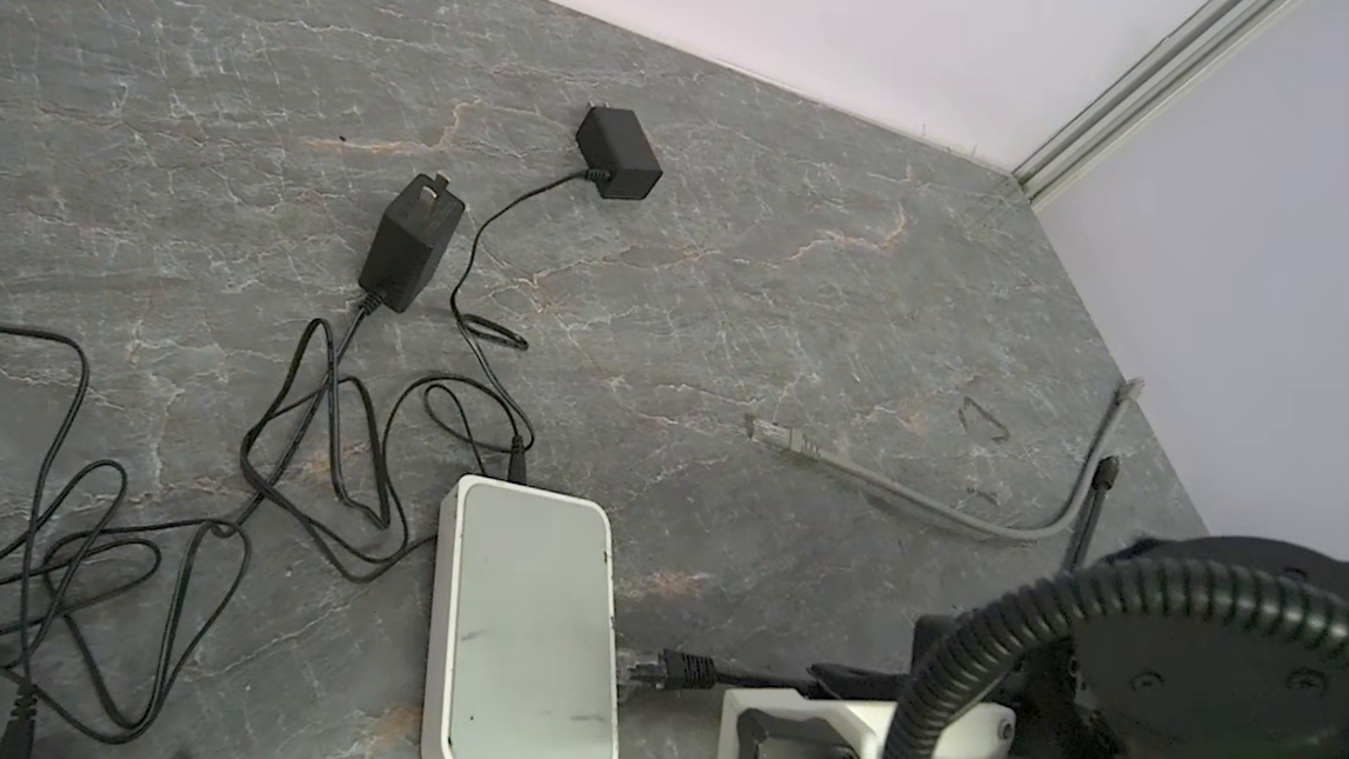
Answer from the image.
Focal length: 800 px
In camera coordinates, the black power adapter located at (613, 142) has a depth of 48 cm.
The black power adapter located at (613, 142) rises 3 cm from the table.
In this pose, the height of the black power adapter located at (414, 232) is 6 cm.
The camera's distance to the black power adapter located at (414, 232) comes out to 34 cm.
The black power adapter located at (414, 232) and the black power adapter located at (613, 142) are 18 cm apart.
